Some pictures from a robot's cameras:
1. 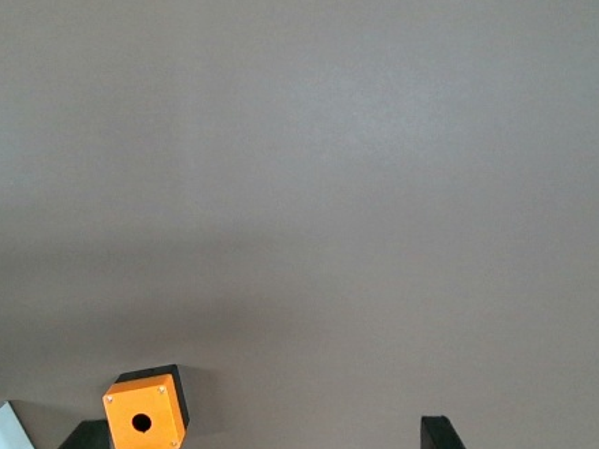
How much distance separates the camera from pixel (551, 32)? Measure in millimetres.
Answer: Roughly 595 mm from the viewpoint.
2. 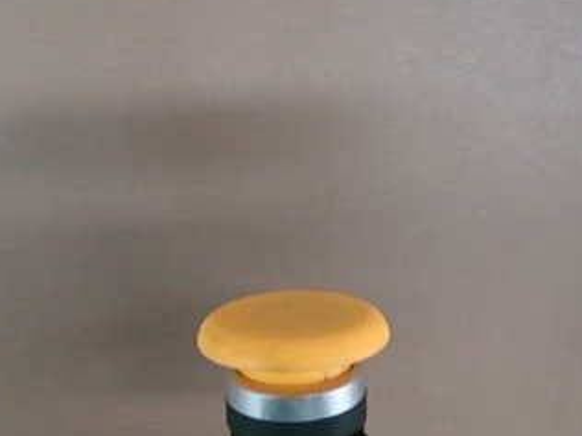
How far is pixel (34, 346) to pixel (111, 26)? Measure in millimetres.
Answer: Best guess: 156 mm.
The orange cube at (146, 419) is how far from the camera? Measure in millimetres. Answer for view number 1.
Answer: About 598 mm.
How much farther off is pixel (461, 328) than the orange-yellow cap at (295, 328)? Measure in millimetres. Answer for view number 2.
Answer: Around 190 mm, I think.
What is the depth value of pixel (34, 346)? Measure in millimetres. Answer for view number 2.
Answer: 352 mm or so.
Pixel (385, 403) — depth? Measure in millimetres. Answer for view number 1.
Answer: 648 mm or so.
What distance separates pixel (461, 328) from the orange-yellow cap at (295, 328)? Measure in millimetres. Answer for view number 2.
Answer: It comes to 208 mm.
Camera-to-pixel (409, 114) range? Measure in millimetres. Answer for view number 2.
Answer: It's about 317 mm away.
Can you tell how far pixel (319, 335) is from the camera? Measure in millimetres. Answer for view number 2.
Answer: That's 139 mm.
